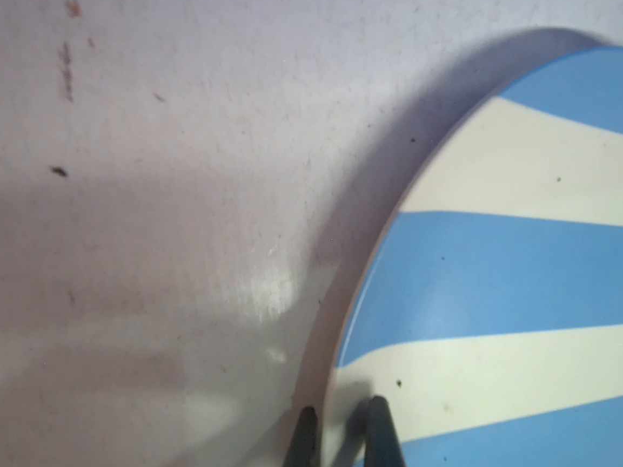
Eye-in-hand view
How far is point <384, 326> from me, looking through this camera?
0.092 meters.

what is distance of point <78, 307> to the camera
0.077 meters.

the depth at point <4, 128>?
0.067 meters.

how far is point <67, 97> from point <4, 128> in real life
0.012 meters.

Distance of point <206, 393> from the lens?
0.091 meters.

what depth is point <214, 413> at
0.093 meters.

